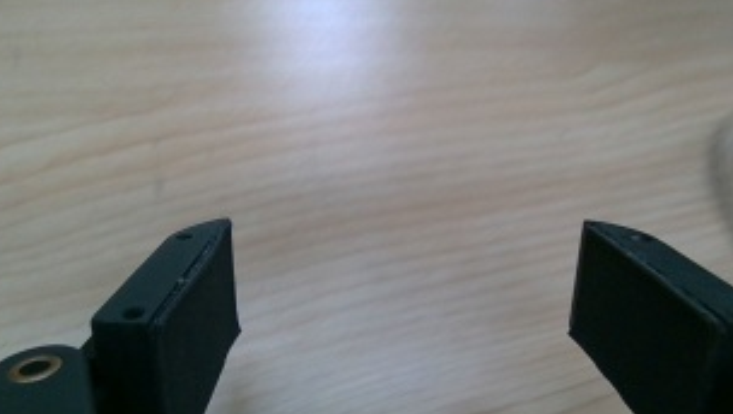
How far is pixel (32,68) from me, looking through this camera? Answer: 17.3cm
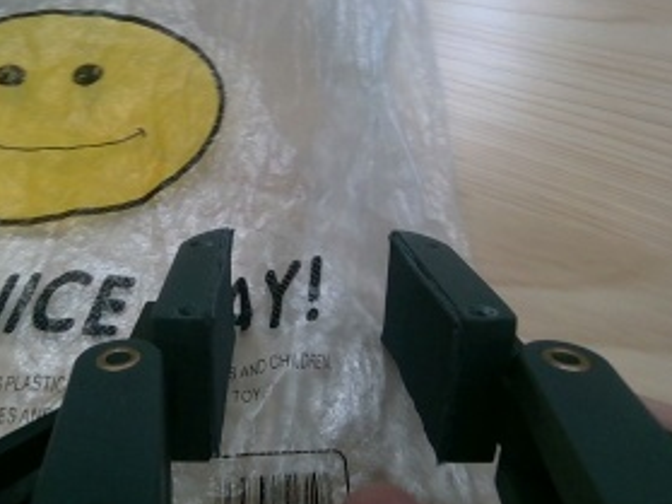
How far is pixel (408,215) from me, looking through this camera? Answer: 12.7cm
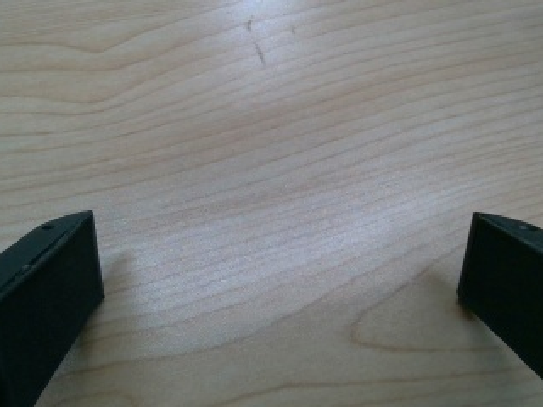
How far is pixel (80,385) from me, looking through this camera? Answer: 8.4cm
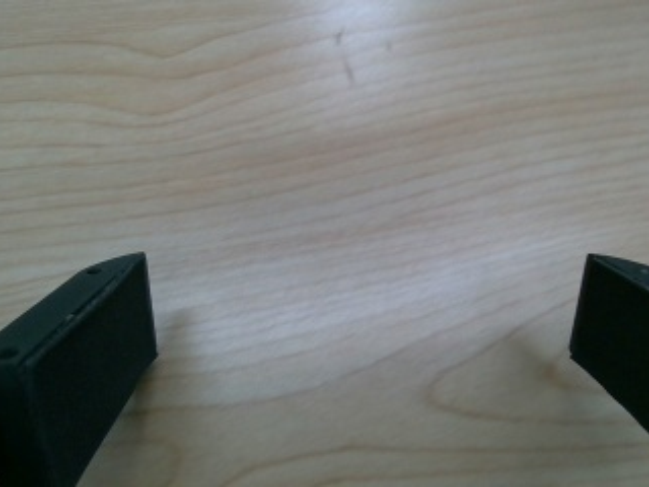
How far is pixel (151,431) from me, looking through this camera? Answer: 9.3cm
